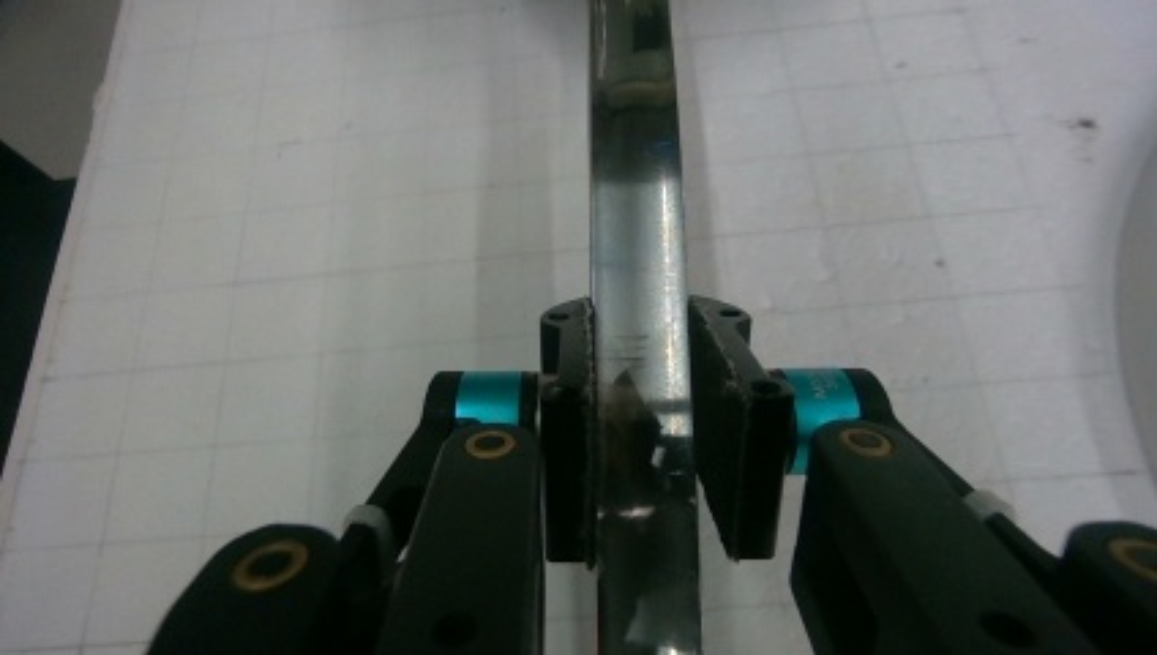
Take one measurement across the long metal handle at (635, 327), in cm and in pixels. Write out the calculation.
True span ≈ 1.3 cm
Edge pixels: (594, 328), (685, 326)
Span in the image = √((685 - 594)² + (328 - 326)²) = 91 px
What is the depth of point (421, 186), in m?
0.151
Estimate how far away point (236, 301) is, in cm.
14.6
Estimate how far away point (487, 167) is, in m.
0.151
